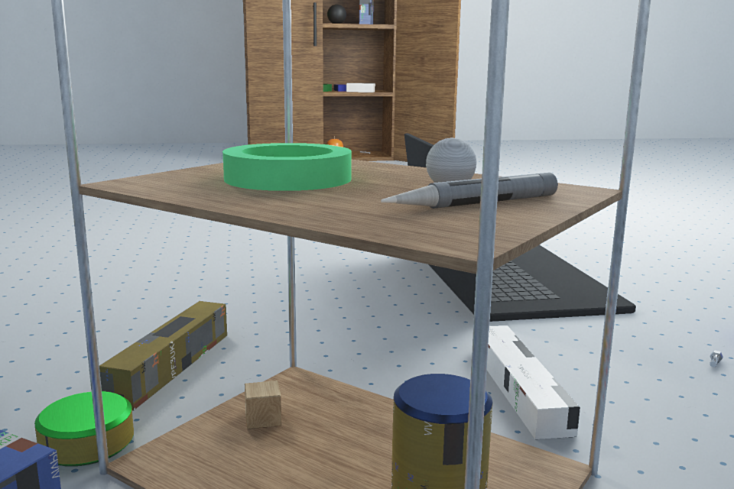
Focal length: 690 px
1. distance from camera to the box at (x=531, y=387), in cm?
70.6 cm
2. How far is the can at (x=79, y=429) from where the picture was taken, in cm?
61.4 cm
3. Say the depth of the marker at (x=472, y=191). Report lengths in cm.
47.8 cm
4. Please report the distance between the lens and the ball at (x=451, y=161). Report lengths in cm.
52.5 cm
5. Along the viewing direction, how far away is the spot at pixel (x=596, y=252), in cm?
133.1 cm
6. how far away is the spot at pixel (x=732, y=27) from the camera in this shot
Report lengths in cm.
322.9 cm
7. How much further from the lens than the spot at pixel (x=66, y=403) is the spot at pixel (x=558, y=176), in cm?
154.5 cm
8. The spot at pixel (x=158, y=137): more than 200 cm from the lens or not? Write 1 for yes and 0 for no.
1
